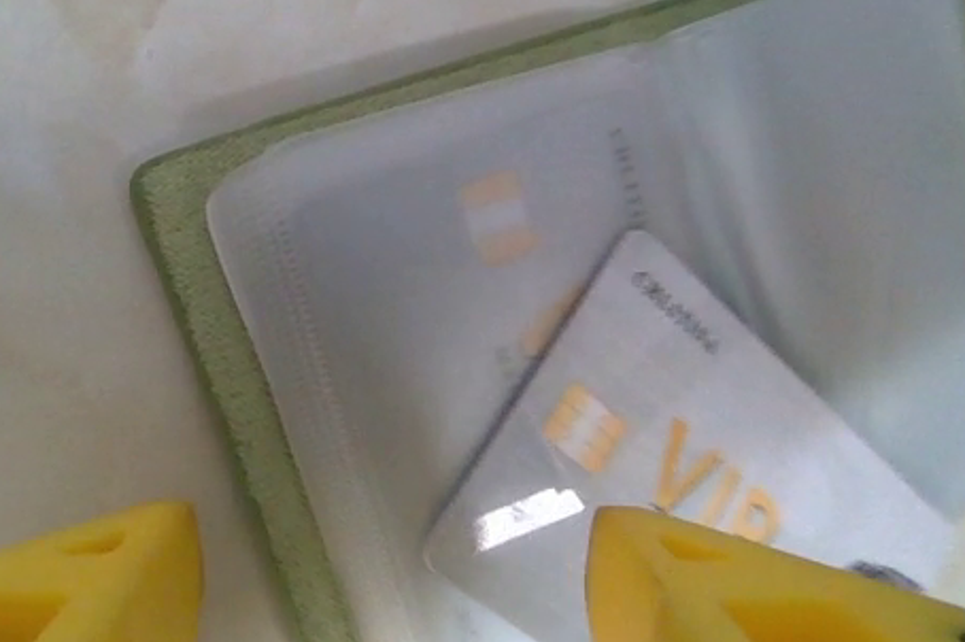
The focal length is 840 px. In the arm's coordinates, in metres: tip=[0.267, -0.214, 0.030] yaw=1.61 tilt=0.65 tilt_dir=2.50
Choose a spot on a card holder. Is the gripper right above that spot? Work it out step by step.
Card holder: pixel (827, 128)
Going straight down, the gripper lands at: (334, 503)
Error right in the image ≈ 0.085 m
Error up in the image ≈ 0.055 m
Image right, in the arm's axes = (cos(yaw), sin(yaw)) = (cos(1.61), sin(1.61)) = (-0.039, 0.999)
Image up, in the arm's axes = (-sin(yaw), cos(yaw)) = (-0.999, -0.039)
Move = error right · image right + error up · image up = 0.085 · (-0.039, 0.999) + 0.055 · (-0.999, -0.039) = (-0.058, 0.083) m
New position = tip + move = (0.267, -0.214) + (-0.058, 0.083) = (0.209, -0.131) m
Length of the move = √((-0.058)² + 0.083²) = 0.101 m
Lined up (within 0.02 m)? 0.101 ≥ 0.02, so no
